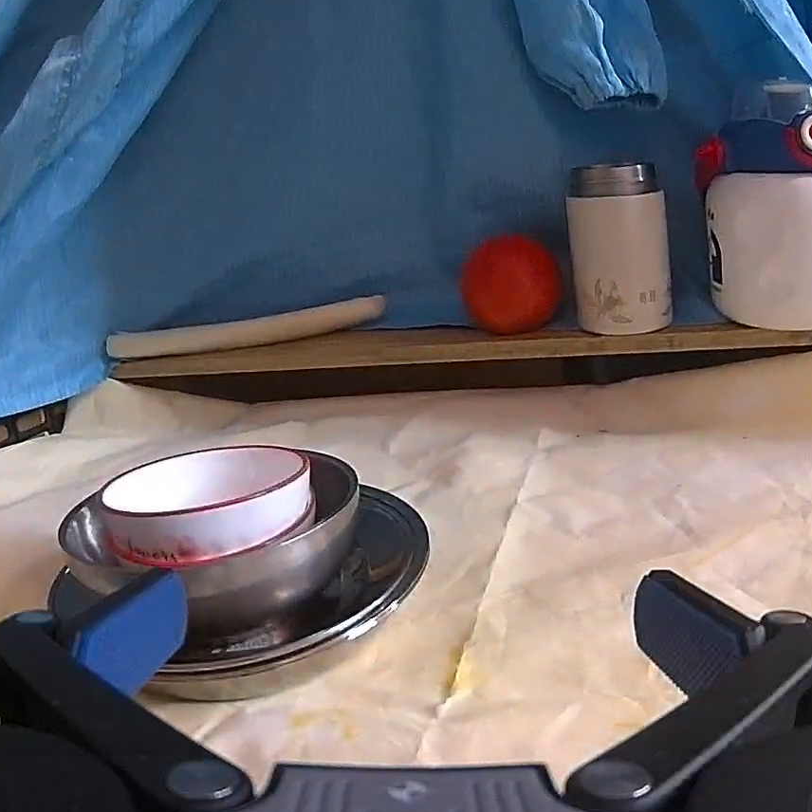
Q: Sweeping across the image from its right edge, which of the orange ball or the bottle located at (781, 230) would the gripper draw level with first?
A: the bottle
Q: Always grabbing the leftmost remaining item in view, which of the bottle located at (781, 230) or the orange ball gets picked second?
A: the bottle
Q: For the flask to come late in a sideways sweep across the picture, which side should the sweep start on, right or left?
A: left
